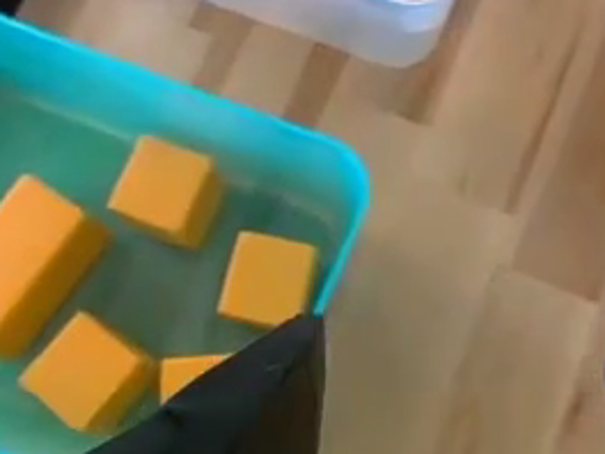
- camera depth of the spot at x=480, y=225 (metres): 0.294
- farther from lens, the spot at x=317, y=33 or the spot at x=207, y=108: spot at x=317, y=33
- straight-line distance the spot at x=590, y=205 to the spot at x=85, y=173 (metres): 0.205
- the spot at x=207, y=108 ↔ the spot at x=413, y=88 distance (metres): 0.099
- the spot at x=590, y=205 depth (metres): 0.292
